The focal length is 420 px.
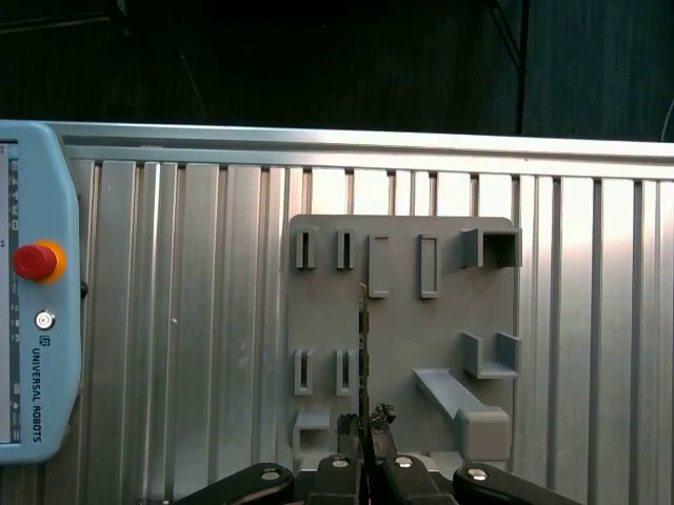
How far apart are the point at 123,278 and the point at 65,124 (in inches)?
6.12

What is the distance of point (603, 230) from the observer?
39.5cm

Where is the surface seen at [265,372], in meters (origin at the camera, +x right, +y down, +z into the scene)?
(-0.064, 0.107, 0.387)

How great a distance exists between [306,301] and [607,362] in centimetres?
29.0

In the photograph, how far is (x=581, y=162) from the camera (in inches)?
15.64

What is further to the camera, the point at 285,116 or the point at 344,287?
the point at 285,116

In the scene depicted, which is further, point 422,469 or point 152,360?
point 152,360

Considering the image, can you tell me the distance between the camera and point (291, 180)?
39.2 centimetres

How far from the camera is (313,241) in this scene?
366mm

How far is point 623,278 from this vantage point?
395 millimetres

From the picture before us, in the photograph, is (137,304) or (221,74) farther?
(221,74)

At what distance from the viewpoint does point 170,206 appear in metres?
0.389

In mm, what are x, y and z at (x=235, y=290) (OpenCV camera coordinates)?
(-93, 30, 388)

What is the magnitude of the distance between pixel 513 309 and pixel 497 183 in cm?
12.0

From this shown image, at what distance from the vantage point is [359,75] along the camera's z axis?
120.7cm

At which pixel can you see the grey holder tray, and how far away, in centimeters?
(422,338), 38.4 centimeters

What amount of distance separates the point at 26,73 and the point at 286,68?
748 mm

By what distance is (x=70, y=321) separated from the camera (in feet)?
1.157
